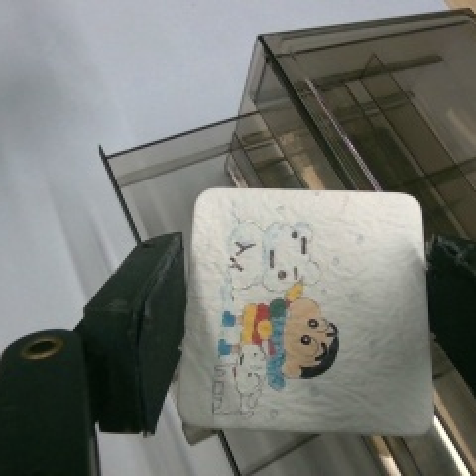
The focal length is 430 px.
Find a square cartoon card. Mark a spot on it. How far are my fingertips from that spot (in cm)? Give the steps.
Where the fingertips would meet: at (303, 262), depth ≈ 11.2 cm
Square cartoon card: at (306, 344), depth ≈ 8.5 cm
Ahead = object depth - fingertip depth = 8.5 - 11.2 = -2.7 cm
Right of the fingertips ≈ -0.1 cm
Down from the fingertips ≈ 1.4 cm
Total distance = √(ahead² + right² + down²) = √((-2.7)² + (-0.1)² + 1.4²) = 3.0 cm
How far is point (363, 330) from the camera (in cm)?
8.5
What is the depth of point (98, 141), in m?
0.26
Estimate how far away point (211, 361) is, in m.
0.09
